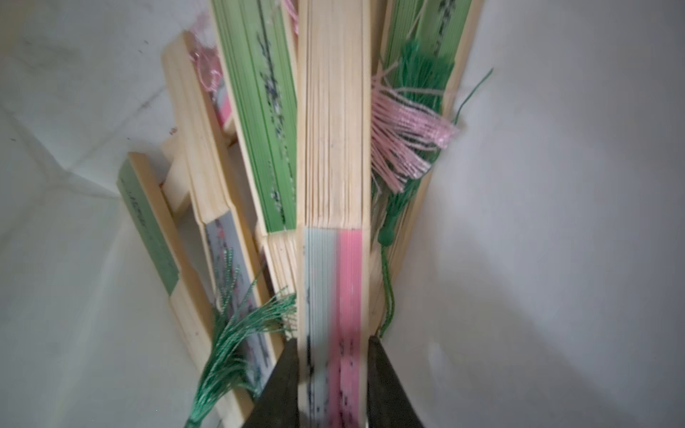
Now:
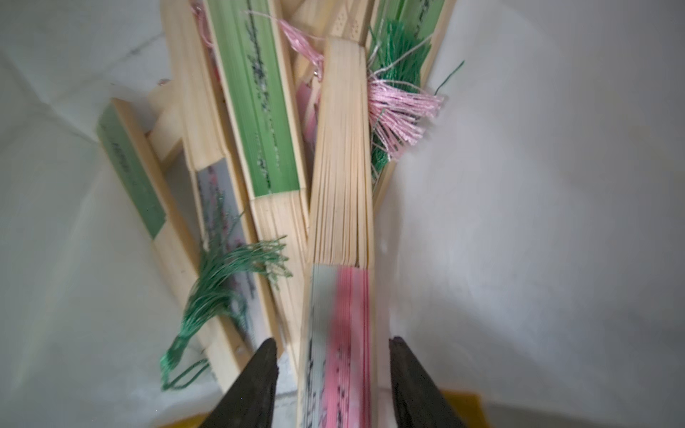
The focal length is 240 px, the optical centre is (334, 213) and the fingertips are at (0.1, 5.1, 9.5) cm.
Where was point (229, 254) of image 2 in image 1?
[241, 316]
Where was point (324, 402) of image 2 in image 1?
out of view
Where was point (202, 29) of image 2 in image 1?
[201, 75]
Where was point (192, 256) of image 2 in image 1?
[204, 318]
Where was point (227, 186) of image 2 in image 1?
[234, 241]
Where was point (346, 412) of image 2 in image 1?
out of view
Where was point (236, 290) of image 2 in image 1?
[249, 358]
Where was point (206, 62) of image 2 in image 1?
[206, 109]
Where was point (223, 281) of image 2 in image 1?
[236, 347]
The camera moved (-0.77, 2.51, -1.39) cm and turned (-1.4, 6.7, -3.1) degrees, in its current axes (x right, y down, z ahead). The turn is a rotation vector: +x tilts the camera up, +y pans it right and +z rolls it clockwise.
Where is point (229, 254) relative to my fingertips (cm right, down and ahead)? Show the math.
Same point in image 1: (241, 316)
Lens distortion: small
With the camera's turn undone = (241, 316) rotated by (1.4, -6.7, 3.1) degrees = (203, 308)
Parallax in y = 308 − 254 = 54 px
Pixels from centre = 308 − 213 = 95 px
Depth = (focal length × move down − pixels from centre × move ahead) ÷ parallax = (240 × 2.51 − 95 × (-1.39)) ÷ 54 = (602.4 − (-132.05)) ÷ 54 = 734.45 ÷ 54 = 13.6 cm
Right of the camera = (x − centre x) × depth ÷ focal length = (229 − 334) × 13.6 ÷ 240 = -6.0 cm
Down from the camera = (y − centre y) × depth ÷ focal length = (254 − 213) × 13.6 ÷ 240 = 2.3 cm
From the fingertips = (right, down, depth) − fingertips = (-6.0, 2.3, 13.6) − (0.1, 5.1, 9.5) = (-6.1, -2.8, 4.1) cm
Between the fingers? no
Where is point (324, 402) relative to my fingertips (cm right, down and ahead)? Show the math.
Same point in image 1: out of view, so can't triangulate
Depth by eye ≈ 9.2 cm
Right of the camera ≈ -0.4 cm
Down from the camera ≈ 6.8 cm
From the fingertips = (right, down, depth) − fingertips = (-0.4, 6.8, 9.2) − (0.1, 5.1, 9.5) = (-0.5, 1.7, -0.3) cm
Between the fingers? maybe
